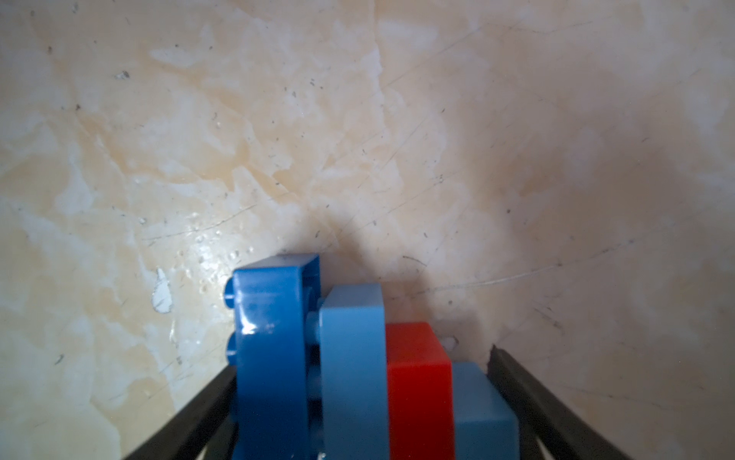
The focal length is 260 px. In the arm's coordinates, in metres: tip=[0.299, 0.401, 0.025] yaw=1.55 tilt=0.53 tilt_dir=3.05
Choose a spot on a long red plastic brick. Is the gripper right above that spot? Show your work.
Long red plastic brick: pixel (419, 365)
Going straight down, the gripper lands at: (371, 373)
Error right in the image ≈ 0.012 m
Error up in the image ≈ 0.014 m
Image right, in the arm's axes = (cos(yaw), sin(yaw)) = (cos(1.55), sin(1.55)) = (0.021, 1.000)
Image up, in the arm's axes = (-sin(yaw), cos(yaw)) = (-1.000, 0.021)
Move = error right × image right + error up × image up = 0.012 × (0.021, 1.000) + 0.014 × (-1.000, 0.021) = (-0.014, 0.012) m
New position = tip + move = (0.299, 0.401) + (-0.014, 0.012) = (0.285, 0.413) m
Length of the move = √((-0.014)² + 0.012²) = 0.018 m
Lined up (within 0.02 m)? 0.018 < 0.02, so yes
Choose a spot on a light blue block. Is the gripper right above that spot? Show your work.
Light blue block: pixel (350, 313)
Going straight down, the gripper lands at: (371, 373)
Error right in the image ≈ -0.008 m
Error up in the image ≈ 0.027 m
Image right, in the arm's axes = (cos(yaw), sin(yaw)) = (cos(1.55), sin(1.55)) = (0.021, 1.000)
Image up, in the arm's axes = (-sin(yaw), cos(yaw)) = (-1.000, 0.021)
Move = error right × image right + error up × image up = -0.008 × (0.021, 1.000) + 0.027 × (-1.000, 0.021) = (-0.027, -0.007) m
New position = tip + move = (0.299, 0.401) + (-0.027, -0.007) = (0.272, 0.394) m
Length of the move = √((-0.027)² + (-0.007)²) = 0.028 m
Lined up (within 0.02 m)? 0.028 ≥ 0.02, so no
